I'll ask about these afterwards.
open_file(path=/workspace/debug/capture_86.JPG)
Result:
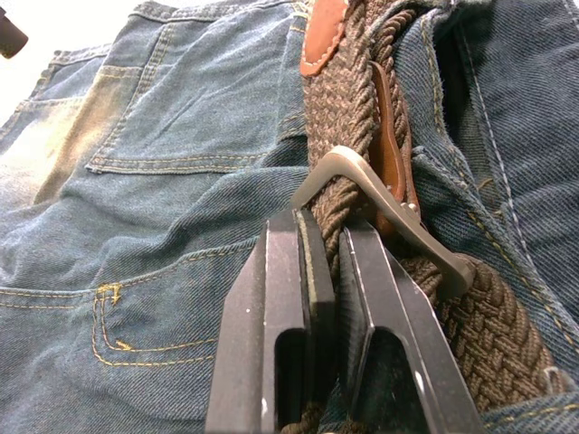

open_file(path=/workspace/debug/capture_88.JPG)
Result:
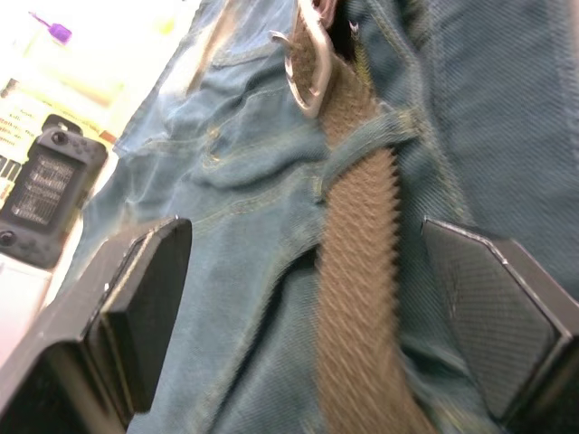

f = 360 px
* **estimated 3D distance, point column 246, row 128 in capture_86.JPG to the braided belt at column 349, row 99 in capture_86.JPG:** 5 inches.
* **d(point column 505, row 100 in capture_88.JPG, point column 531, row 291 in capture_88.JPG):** 3 inches.
